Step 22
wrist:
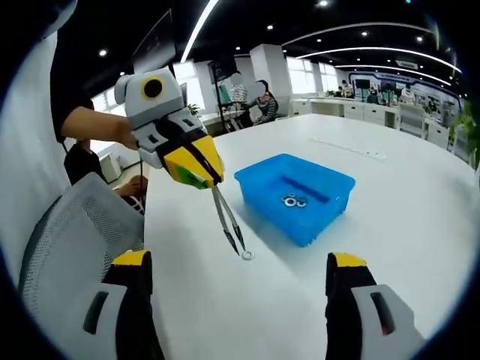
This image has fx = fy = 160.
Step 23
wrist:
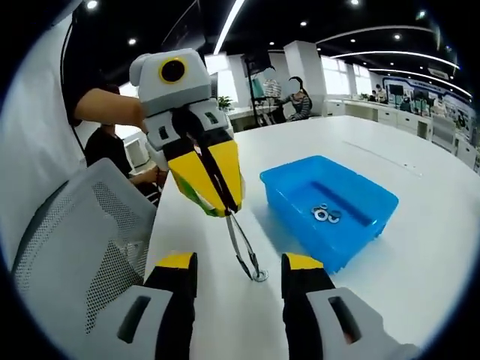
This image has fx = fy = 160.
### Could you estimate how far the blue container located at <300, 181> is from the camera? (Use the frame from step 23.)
Around 25.7 centimetres

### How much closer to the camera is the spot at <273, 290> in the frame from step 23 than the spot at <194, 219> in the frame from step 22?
14.0 centimetres

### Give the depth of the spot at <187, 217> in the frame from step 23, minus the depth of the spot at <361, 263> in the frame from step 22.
19.0 centimetres

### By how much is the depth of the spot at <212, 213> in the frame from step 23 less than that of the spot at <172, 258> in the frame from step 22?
10.7 centimetres

